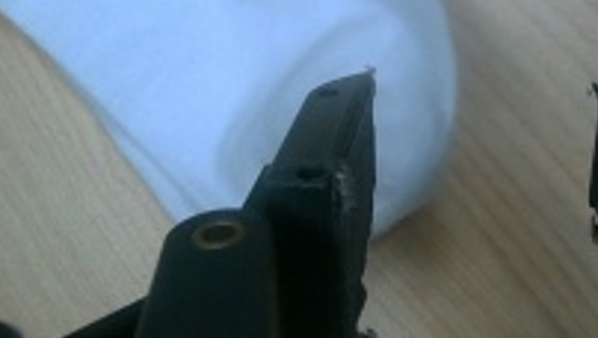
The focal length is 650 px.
Q1. What's the distance from my viewpoint to the point at (371,333), in inches? Don't use digits.
A1. six inches

Q2. Estimate depth: the point at (13,256). (in inches) Don't use digits.
A2. seven inches

Q3. What is the distance between the camera and the point at (72,170), in inches? Don't use digits.
A3. seven inches

